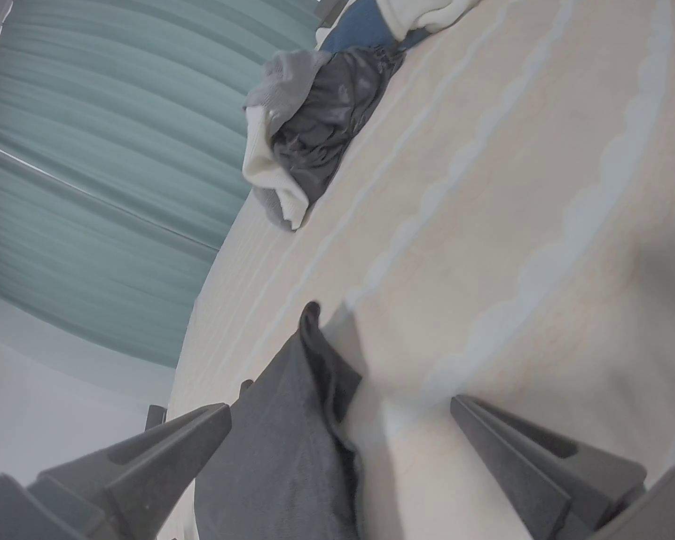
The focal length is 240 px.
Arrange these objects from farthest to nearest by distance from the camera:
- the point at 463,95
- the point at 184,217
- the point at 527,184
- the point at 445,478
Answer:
the point at 184,217
the point at 463,95
the point at 527,184
the point at 445,478

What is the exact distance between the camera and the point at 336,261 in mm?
193

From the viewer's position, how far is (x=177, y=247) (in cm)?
156.5

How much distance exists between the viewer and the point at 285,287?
0.857 feet

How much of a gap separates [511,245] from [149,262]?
208.0 centimetres

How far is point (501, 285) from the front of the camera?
8.4 cm

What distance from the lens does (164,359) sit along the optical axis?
2.109 m

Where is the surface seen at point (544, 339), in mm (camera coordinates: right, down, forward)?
(68, 22, 63)

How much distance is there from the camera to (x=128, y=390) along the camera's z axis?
5.592 ft

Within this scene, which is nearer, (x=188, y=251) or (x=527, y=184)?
(x=527, y=184)

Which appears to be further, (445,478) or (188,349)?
(188,349)

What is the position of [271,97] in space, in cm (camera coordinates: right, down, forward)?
(-7.3, -19.5, 23.8)

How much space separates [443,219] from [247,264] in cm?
42.0

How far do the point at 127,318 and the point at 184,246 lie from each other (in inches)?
38.81

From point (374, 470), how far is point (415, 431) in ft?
0.096

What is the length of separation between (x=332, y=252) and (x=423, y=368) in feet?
0.423

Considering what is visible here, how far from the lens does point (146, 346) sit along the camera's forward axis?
76.80 inches

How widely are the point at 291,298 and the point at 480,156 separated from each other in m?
0.193

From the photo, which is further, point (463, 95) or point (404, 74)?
point (404, 74)

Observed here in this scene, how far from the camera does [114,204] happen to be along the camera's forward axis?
1249mm

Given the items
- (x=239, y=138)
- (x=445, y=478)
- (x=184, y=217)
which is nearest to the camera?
(x=445, y=478)

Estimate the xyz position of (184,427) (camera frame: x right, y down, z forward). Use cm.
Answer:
(-4.9, 5.0, 6.0)

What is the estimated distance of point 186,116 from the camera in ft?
3.735
